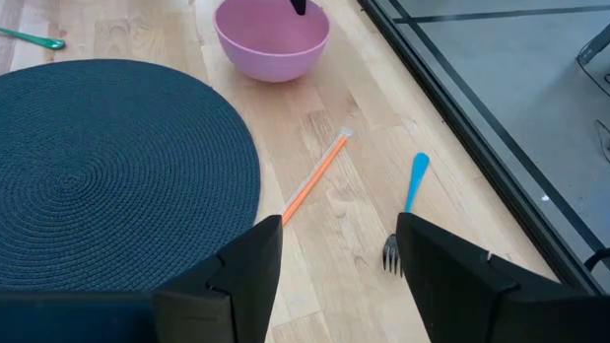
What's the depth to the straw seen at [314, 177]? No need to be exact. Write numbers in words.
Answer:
Thirty-seven centimetres.
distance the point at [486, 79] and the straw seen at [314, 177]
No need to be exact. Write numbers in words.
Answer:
Two hundred nine centimetres.
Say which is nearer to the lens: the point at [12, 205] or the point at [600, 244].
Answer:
The point at [12, 205].
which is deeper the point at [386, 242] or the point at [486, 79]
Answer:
The point at [486, 79].
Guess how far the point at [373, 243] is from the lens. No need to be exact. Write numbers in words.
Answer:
Thirty-three centimetres.
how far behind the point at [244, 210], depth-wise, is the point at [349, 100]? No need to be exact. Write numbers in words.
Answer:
Eleven centimetres.
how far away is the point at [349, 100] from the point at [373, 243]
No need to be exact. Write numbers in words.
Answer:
Twenty-one centimetres.
